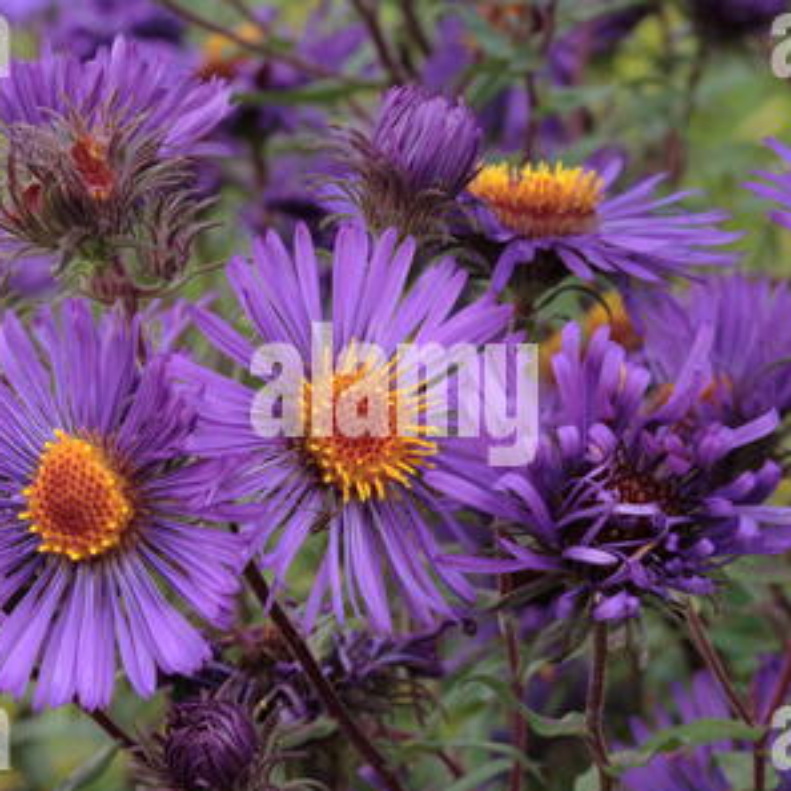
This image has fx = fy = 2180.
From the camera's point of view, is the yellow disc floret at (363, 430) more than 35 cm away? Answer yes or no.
No
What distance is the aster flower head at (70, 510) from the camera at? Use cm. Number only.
21.1
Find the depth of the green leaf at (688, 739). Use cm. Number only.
21.9
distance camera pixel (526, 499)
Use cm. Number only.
20.4
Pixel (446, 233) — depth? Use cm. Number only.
22.1
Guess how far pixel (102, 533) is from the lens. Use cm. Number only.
21.2
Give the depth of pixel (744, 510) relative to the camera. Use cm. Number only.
20.9
